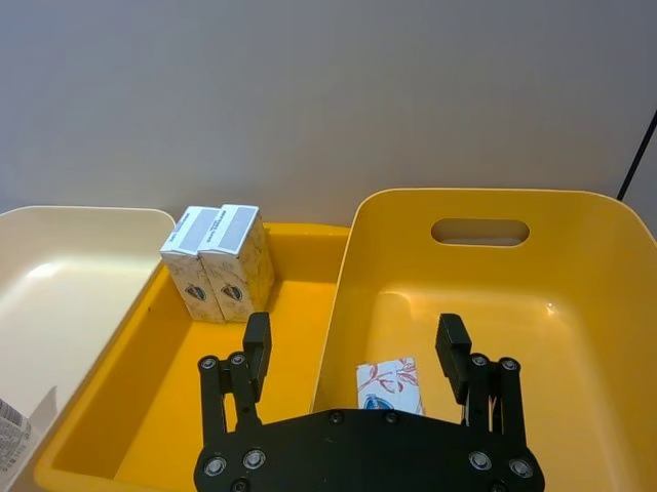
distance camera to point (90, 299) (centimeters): 44.6
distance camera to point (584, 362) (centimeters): 32.9
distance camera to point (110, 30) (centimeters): 29.5
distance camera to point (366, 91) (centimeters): 28.9
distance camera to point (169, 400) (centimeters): 34.5
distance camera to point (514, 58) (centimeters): 25.4
